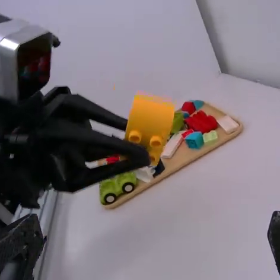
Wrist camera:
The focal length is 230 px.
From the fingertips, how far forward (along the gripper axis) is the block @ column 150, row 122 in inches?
4in
